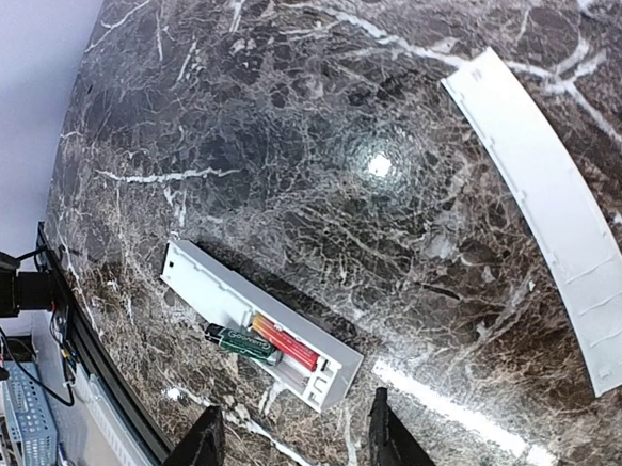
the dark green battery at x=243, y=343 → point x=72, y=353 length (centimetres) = 42.2
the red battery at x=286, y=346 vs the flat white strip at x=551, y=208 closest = flat white strip
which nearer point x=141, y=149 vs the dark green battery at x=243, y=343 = dark green battery at x=243, y=343
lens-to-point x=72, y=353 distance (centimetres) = 43.5
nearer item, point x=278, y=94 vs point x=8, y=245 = point x=278, y=94
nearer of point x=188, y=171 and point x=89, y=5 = point x=188, y=171
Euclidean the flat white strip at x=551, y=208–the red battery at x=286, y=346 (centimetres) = 13.3
